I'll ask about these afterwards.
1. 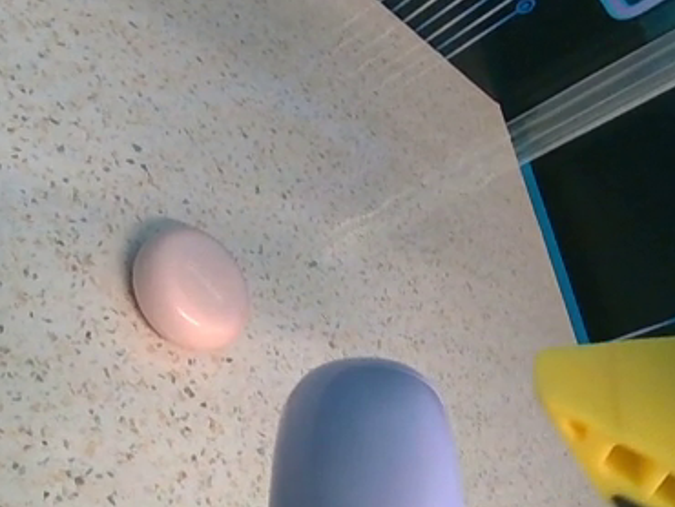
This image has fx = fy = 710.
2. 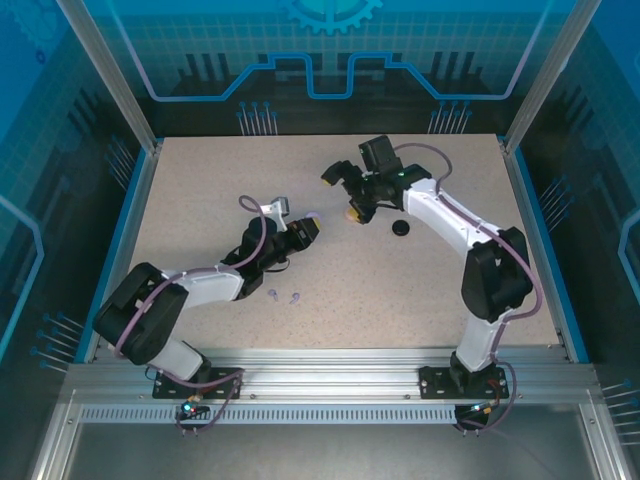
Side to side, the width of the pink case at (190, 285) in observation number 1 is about 49mm.
